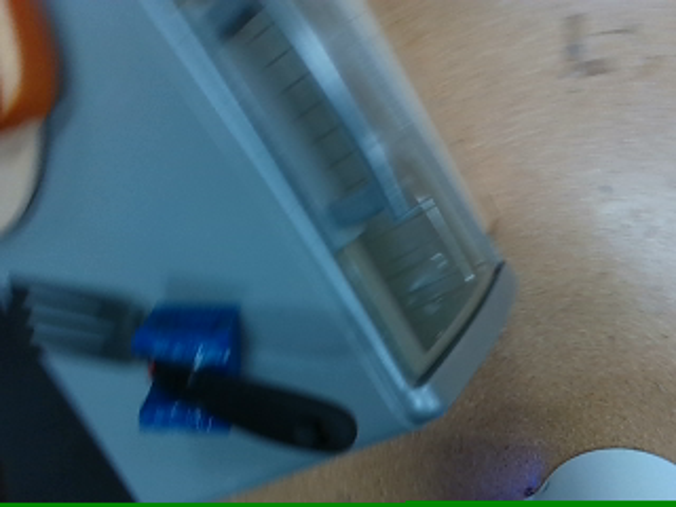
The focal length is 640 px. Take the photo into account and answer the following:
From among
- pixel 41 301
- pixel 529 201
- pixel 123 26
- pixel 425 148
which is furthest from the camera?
pixel 529 201

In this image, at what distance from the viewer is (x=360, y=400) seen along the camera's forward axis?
31.4cm

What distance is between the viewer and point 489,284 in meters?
0.405

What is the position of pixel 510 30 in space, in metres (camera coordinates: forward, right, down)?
(0.477, 0.118, -0.163)

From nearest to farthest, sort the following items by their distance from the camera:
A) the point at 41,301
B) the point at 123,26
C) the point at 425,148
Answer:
the point at 123,26 → the point at 41,301 → the point at 425,148

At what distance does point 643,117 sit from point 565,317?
0.163 metres

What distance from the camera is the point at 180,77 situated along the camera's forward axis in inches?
11.51

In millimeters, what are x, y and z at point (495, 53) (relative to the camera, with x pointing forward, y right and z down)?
(484, 109, -148)

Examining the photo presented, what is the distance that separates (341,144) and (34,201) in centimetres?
16.0

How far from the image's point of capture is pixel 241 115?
0.962 feet

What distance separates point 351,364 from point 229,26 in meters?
0.164

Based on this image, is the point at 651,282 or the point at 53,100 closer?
the point at 53,100

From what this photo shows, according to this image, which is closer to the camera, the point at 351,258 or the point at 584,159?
the point at 351,258

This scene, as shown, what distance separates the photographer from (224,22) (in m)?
0.282

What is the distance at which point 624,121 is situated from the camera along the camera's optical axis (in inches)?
18.53

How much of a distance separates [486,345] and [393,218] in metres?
0.122

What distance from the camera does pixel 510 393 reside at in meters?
0.551

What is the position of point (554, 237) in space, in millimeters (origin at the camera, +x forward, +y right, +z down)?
(506, 161, -11)

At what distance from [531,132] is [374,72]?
0.450ft

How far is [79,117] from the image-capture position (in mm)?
311

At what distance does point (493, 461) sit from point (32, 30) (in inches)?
18.97

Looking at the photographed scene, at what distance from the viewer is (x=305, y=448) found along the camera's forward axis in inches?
10.04

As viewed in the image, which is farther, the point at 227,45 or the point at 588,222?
the point at 588,222
